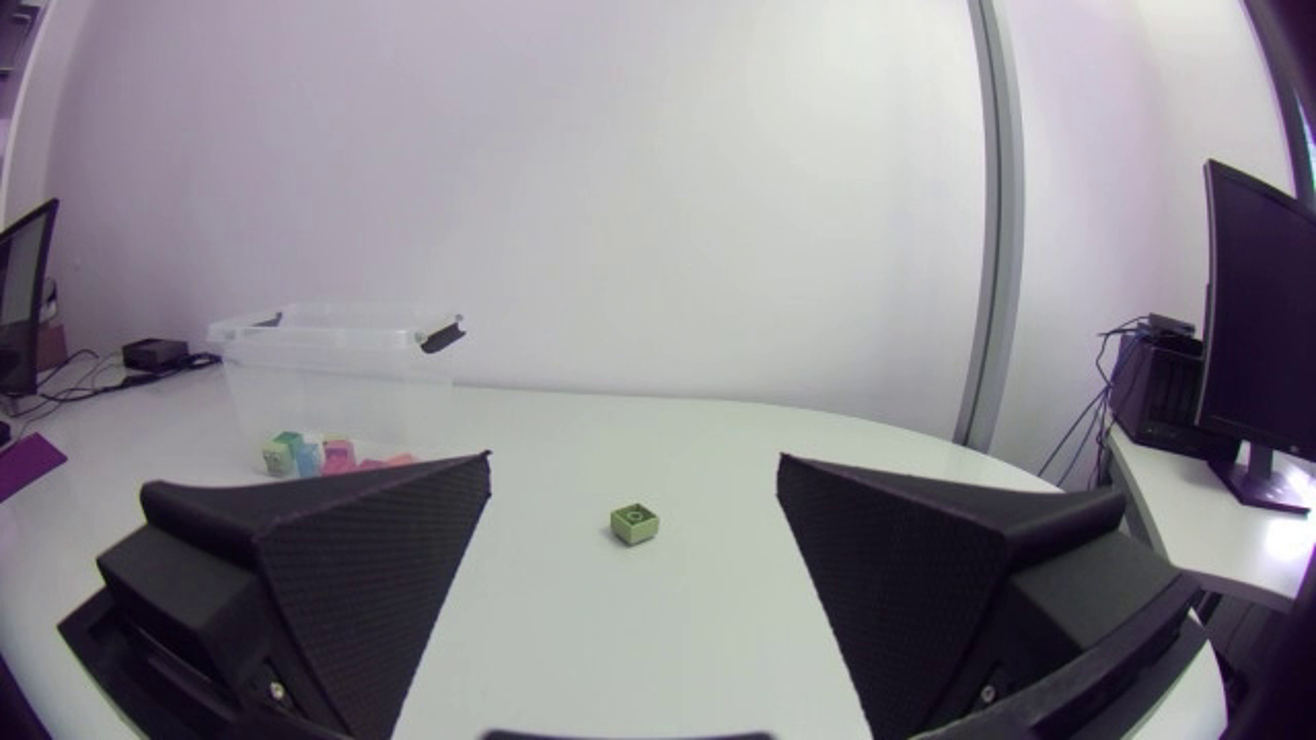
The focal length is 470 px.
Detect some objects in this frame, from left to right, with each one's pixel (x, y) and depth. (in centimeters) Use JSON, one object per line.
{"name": "green block", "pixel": [278, 457], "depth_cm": 39.9}
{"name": "light blue block", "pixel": [309, 461], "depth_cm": 40.1}
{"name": "clear plastic bin", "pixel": [362, 375], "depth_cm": 37.8}
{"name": "small green box", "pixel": [634, 523], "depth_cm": 39.5}

